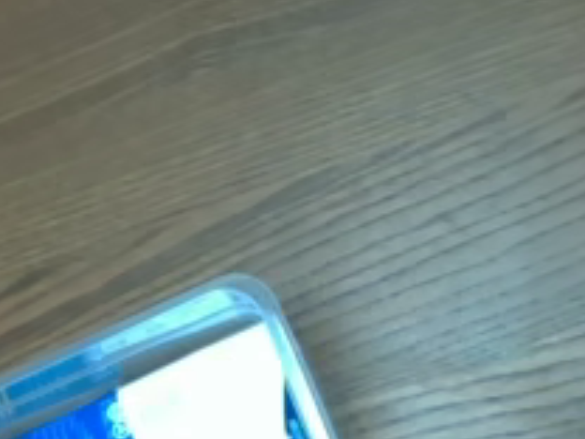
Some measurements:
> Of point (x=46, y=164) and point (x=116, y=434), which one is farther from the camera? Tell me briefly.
Point (x=46, y=164), I'd say.
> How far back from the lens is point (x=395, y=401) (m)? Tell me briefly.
0.447 m or so.
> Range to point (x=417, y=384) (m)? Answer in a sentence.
I'd estimate 0.446 m.
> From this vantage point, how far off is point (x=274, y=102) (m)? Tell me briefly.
Depth: 0.503 m.
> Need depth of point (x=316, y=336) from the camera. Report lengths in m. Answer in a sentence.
It's roughly 0.465 m from the lens.
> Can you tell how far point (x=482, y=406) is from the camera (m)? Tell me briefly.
Around 0.436 m.
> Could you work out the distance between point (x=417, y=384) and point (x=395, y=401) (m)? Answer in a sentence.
That's roughly 0.014 m.
